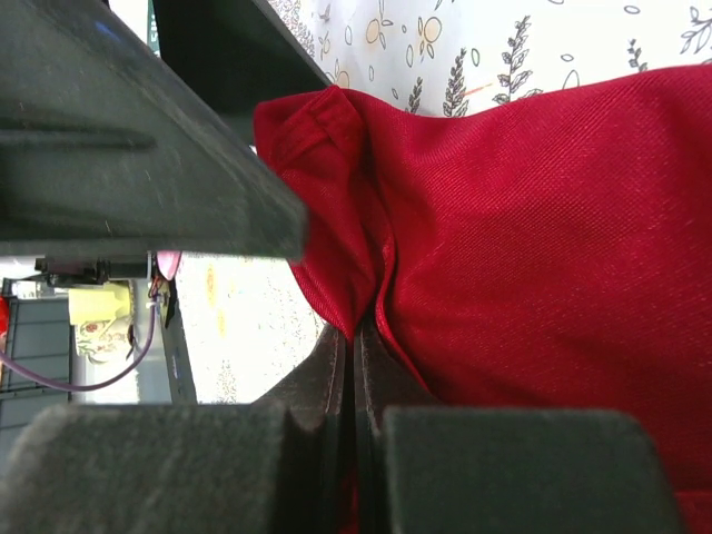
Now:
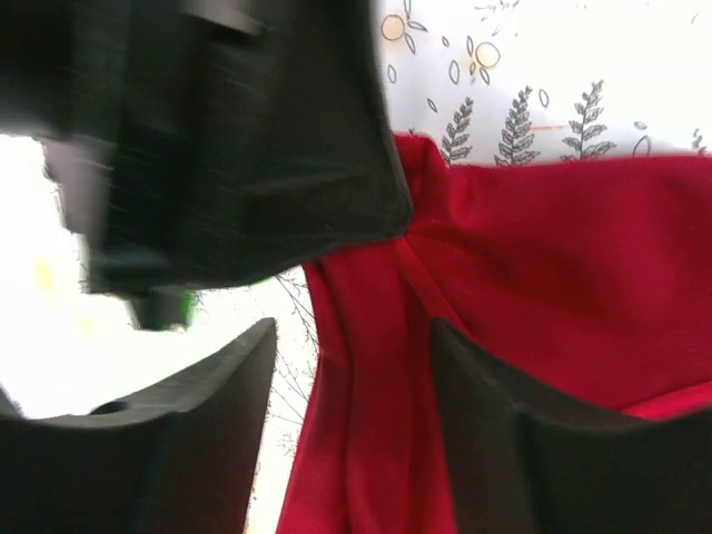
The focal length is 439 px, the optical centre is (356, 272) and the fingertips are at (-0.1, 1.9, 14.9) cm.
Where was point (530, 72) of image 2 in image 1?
[464, 34]
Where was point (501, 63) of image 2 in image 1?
[442, 34]
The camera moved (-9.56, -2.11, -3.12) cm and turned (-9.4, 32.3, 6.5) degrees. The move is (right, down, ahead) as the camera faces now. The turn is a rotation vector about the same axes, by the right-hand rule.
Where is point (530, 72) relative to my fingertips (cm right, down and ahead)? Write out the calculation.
Same point in image 1: (464, 34)
Lens distortion: small
Without the rotation = (464, 34) rotated by (9.4, -32.3, -6.5) degrees = (169, -81)
Parallax in x = 169 − 530 = -361 px
Pixels from centre = 169 − 356 = -187 px
Depth = (focal length × move right − pixels from centre × move ahead) ÷ parallax = (439 × (-9.56) − (-187) × (-3.12)) ÷ (-361) = (-4196.84 − 583.44) ÷ (-361) = -4780.28 ÷ (-361) = 13.2 cm
Right of the camera = (x − centre x) × depth ÷ focal length = (530 − 356) × 13.2 ÷ 439 = 5.2 cm
Down from the camera = (y − centre y) × depth ÷ focal length = (72 − 272) × 13.2 ÷ 439 = -6.0 cm
From the fingertips = (right, down, depth) − fingertips = (5.2, -6.0, 13.2) − (-0.1, 1.9, 14.9) = (5.3, -7.9, -1.7) cm
If I closed now, would that point be between the fingertips? no
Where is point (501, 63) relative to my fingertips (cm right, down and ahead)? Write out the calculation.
Same point in image 1: (442, 34)
Lens distortion: small
Without the rotation = (442, 34) rotated by (9.4, -32.3, -6.5) degrees = (141, -88)
Parallax in x = 141 − 501 = -360 px
Pixels from centre = 141 − 356 = -215 px
Depth = (focal length × move right − pixels from centre × move ahead) ÷ parallax = (439 × (-9.56) − (-215) × (-3.12)) ÷ (-360) = (-4196.84 − 670.8) ÷ (-360) = -4867.64 ÷ (-360) = 13.5 cm
Right of the camera = (x − centre x) × depth ÷ focal length = (501 − 356) × 13.5 ÷ 439 = 4.5 cm
Down from the camera = (y − centre y) × depth ÷ focal length = (63 − 272) × 13.5 ÷ 439 = -6.4 cm
From the fingertips = (right, down, depth) − fingertips = (4.5, -6.4, 13.5) − (-0.1, 1.9, 14.9) = (4.6, -8.3, -1.4) cm
If I closed now, would that point be between the fingertips? no
